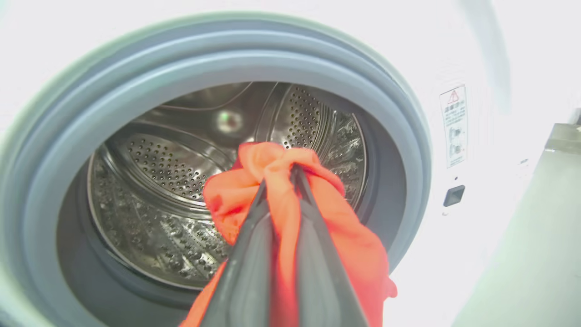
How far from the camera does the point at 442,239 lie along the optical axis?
264 millimetres

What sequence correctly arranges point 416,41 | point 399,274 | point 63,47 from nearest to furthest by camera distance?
1. point 63,47
2. point 416,41
3. point 399,274

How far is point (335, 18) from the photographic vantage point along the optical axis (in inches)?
4.96

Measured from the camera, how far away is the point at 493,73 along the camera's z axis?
0.168 meters

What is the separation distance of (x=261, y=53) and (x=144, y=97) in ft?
0.224

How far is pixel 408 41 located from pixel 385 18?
2.4 centimetres

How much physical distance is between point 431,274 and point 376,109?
254 millimetres

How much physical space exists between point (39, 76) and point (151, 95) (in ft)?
0.175

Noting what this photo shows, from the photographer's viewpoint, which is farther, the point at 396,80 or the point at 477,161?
the point at 477,161

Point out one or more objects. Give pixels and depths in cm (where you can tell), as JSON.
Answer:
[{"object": "steel drum", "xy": [181, 181]}, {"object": "grey gasket", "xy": [227, 59], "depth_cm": 12.1}]

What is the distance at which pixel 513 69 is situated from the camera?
16.2 centimetres

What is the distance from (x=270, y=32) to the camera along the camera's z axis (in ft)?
0.394

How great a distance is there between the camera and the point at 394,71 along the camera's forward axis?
15.0cm

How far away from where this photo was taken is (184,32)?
113 millimetres

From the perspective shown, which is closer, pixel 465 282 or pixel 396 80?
pixel 396 80

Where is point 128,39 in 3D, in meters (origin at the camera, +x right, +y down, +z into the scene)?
(-0.081, -0.062, 0.107)

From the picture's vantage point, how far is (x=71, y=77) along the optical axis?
0.107 meters

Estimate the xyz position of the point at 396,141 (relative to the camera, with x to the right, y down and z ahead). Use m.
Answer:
(0.087, -0.018, 0.186)
